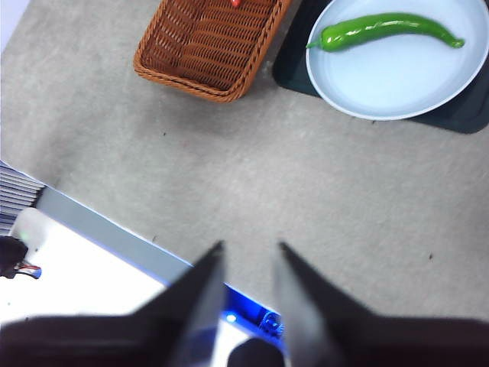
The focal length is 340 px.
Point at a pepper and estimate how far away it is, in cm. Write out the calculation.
Pixel: (352, 32)
Endpoints: (321, 33), (447, 29)
Span in the image = √((447 − 321)² + (33 − 29)²) = 126 px
True span ≈ 14.1 cm
Distance from the camera = focal length × true span ÷ span in the image = 340 × 14.1 ÷ 126 = 38.0 cm
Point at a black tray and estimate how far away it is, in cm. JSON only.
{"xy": [464, 115], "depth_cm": 37.8}
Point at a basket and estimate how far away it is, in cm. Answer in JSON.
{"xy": [202, 47], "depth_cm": 52.4}
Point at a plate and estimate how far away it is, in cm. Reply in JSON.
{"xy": [399, 76], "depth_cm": 41.2}
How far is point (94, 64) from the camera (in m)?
0.618
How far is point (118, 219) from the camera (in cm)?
51.6
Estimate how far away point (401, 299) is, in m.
0.360
